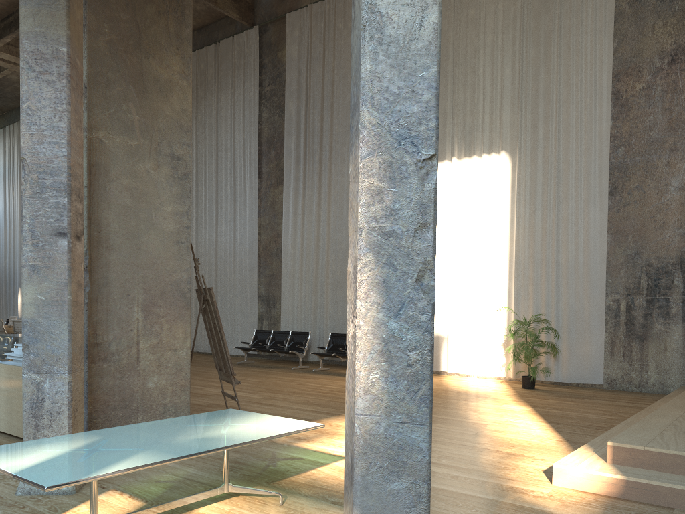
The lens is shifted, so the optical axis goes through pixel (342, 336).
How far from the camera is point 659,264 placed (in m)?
9.89

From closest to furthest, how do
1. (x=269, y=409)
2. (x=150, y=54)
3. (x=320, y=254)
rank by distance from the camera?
(x=150, y=54), (x=269, y=409), (x=320, y=254)

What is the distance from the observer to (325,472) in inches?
188

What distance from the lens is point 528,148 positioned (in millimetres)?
11038

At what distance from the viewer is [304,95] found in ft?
46.9

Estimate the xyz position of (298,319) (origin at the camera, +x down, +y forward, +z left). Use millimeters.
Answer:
(-420, 14563, 1085)

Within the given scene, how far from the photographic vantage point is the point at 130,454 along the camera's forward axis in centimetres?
306

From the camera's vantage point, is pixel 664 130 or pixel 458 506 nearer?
pixel 458 506

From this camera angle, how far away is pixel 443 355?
12.2m

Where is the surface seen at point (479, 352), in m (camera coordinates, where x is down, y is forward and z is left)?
(0.31, 11.68, -2.72)

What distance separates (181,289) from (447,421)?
3.47 metres

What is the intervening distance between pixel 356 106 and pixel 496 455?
389cm

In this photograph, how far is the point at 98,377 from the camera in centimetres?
510

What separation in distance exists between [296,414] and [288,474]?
2730 millimetres

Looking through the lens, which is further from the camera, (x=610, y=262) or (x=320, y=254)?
(x=320, y=254)

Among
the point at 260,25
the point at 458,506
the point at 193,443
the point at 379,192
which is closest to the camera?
the point at 379,192

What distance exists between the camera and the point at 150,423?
390cm

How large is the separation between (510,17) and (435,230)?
10784mm

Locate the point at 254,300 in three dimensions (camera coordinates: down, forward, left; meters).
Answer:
(-0.95, 15.62, 2.34)

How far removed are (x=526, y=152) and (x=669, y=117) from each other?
237 centimetres

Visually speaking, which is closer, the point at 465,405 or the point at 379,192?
the point at 379,192

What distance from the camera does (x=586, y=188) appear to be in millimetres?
10409

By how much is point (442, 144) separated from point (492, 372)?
4.77 metres
